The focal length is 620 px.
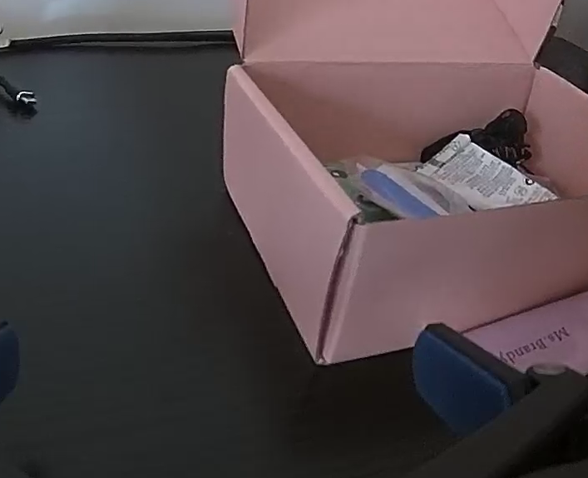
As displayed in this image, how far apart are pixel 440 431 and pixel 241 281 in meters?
0.09

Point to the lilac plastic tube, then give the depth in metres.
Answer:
(570,332), 0.211 metres

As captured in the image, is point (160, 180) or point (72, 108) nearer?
point (160, 180)

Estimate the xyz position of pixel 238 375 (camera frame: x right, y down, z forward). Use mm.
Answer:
(-17, 43, 192)

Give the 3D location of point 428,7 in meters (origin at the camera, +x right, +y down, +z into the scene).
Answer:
(0.074, -0.120, 0.307)

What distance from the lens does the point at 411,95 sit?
0.29m

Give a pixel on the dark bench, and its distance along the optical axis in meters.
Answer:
(89, 236), 0.238 meters

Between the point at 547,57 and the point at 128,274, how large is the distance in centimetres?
48.6

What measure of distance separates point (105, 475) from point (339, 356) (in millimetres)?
84

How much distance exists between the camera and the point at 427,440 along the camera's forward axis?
0.589ft

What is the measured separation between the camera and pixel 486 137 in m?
0.29

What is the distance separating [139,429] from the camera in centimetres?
16.8

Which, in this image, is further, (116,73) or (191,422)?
(116,73)

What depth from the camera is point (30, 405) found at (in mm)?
167

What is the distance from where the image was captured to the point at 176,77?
388 millimetres

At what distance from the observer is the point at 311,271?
0.644ft

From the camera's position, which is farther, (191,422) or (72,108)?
(72,108)

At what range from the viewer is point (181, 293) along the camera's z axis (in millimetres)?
219

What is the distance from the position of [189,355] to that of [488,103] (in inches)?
8.15
